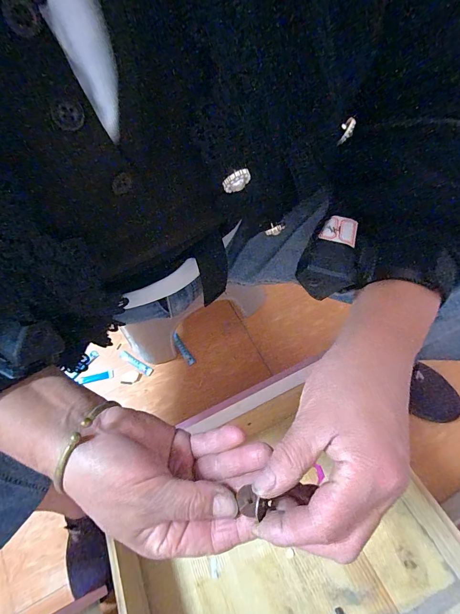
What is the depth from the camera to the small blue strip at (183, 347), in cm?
70.2
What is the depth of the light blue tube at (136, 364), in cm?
72.7
